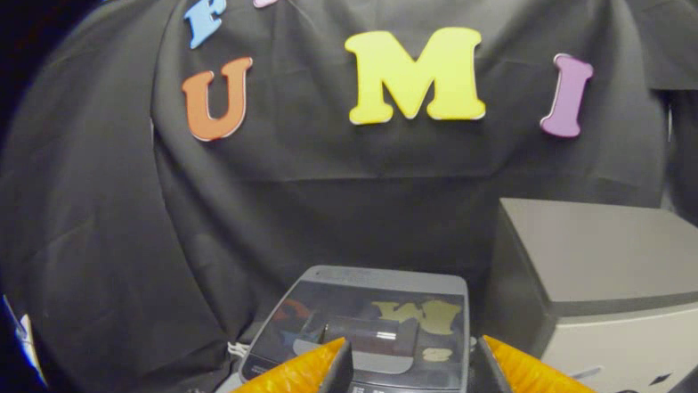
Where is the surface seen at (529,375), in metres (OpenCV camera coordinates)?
(0.070, 0.085, 0.078)

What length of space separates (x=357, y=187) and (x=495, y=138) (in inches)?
7.37

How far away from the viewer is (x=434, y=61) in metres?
0.286

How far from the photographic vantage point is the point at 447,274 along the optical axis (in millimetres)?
373

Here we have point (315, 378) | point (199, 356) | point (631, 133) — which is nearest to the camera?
point (315, 378)

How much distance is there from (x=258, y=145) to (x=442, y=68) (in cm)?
27.0

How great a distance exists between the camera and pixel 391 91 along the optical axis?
1.037 feet

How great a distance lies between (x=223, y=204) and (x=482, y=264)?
426mm

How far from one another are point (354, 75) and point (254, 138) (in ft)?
0.568

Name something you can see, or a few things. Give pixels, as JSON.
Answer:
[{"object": "washer", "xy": [377, 352]}, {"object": "grey box", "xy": [609, 281]}]

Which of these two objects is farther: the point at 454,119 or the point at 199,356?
the point at 199,356

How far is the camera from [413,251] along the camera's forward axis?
1.245 feet

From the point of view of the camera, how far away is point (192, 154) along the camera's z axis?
44.1 cm

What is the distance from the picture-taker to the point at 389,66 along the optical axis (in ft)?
1.004

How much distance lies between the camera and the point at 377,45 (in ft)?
0.984

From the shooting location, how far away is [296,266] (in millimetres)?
449

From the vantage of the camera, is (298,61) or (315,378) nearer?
(315,378)

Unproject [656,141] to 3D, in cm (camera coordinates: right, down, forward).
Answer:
(40.9, -11.6, 21.3)
